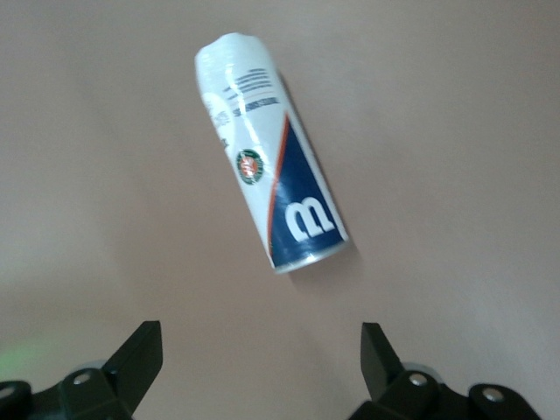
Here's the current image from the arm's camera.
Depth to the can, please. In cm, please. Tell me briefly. The can lies at roughly 28.2 cm from the camera.
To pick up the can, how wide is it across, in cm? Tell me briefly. To fit around the can, the fingers should spread 6.8 cm.
